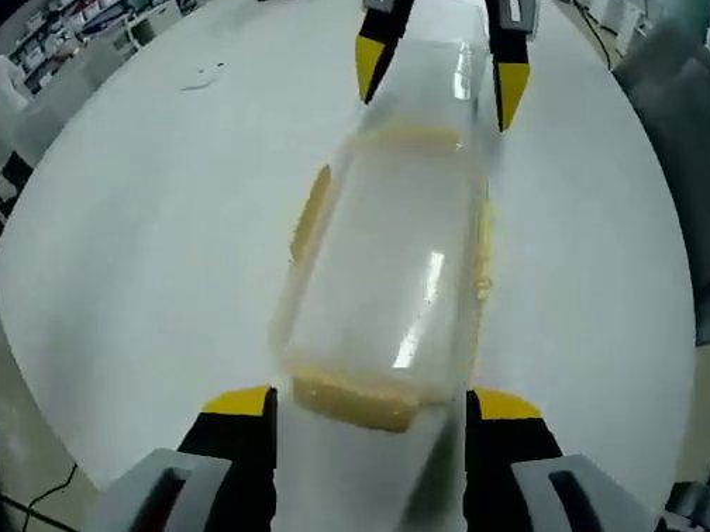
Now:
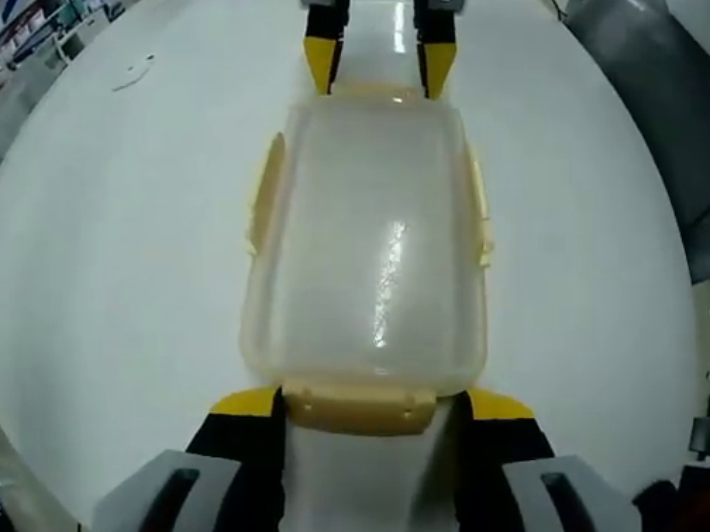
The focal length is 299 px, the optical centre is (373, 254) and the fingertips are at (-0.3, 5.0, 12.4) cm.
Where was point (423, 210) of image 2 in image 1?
[441, 246]
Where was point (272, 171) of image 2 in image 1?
[316, 197]
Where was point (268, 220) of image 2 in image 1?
[307, 237]
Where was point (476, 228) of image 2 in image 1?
[479, 267]
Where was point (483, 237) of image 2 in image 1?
[483, 275]
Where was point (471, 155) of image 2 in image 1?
[484, 207]
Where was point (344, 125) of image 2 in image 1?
[387, 164]
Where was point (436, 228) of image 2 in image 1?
[448, 263]
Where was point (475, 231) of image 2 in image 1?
[477, 269]
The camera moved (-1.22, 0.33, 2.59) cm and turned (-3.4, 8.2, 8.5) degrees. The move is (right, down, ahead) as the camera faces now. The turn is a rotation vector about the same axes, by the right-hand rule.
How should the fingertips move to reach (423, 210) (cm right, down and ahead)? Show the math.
Same point in image 1: (441, 246)
Lens distortion: small
With the camera's turn undone = (441, 246) rotated by (3.4, -8.2, -8.5) degrees = (394, 222)
Parallax in x = 394 - 423 = -29 px
Pixels from centre = 394 - 373 = 21 px
Depth = (focal length · move right - pixels from centre · move ahead) / parallax = (299 · (-1.22) - 21 · 2.59) / (-29) = (-364.78 - 54.39) / (-29) = -419.17 / (-29) = 14.5 cm
Right of the camera = (x - centre x) · depth / focal length = (423 - 373) · 14.5 / 299 = 2.4 cm
Down from the camera = (y - centre y) · depth / focal length = (210 - 254) · 14.5 / 299 = -2.1 cm
Offset = (right, down, depth) - fingertips = (2.4, -2.1, 14.5) - (-0.3, 5.0, 12.4) = (2.7, -7.1, 2.1) cm
Would closing now pinch that exact spot? no
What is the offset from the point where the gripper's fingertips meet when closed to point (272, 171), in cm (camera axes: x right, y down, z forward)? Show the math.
Same point in image 1: (316, 197)
Lens distortion: too large to triangulate
Depth ≈ 15.0 cm
Right of the camera ≈ -5.4 cm
Down from the camera ≈ -4.5 cm
Offset = (right, down, depth) - fingertips = (-5.4, -4.5, 15.0) - (-0.3, 5.0, 12.4) = (-5.1, -9.5, 2.6) cm
Would closing now pinch that exact spot? no
